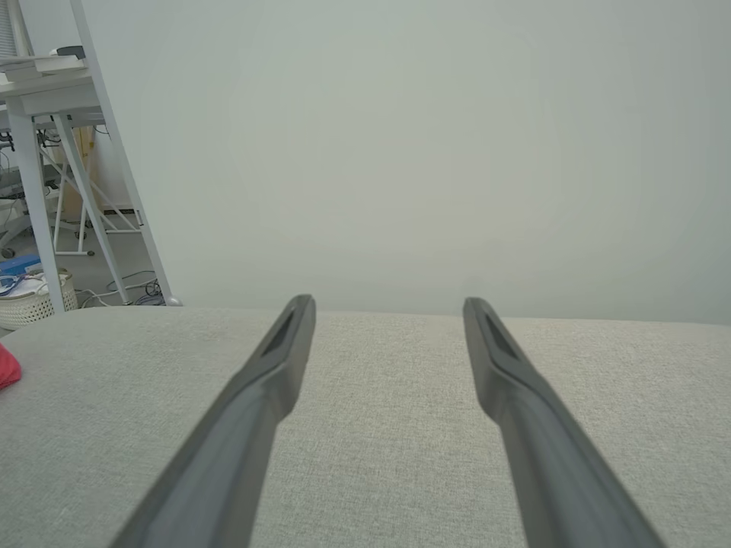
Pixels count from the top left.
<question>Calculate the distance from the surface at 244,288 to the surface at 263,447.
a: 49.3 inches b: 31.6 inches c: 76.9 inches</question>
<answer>b</answer>
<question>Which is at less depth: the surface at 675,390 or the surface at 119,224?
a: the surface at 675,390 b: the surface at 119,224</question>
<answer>a</answer>
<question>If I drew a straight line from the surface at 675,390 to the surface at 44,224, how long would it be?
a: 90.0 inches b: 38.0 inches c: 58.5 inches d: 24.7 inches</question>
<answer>c</answer>
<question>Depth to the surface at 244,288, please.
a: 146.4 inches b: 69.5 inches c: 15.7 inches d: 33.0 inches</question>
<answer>d</answer>
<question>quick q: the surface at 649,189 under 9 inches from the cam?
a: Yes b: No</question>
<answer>b</answer>
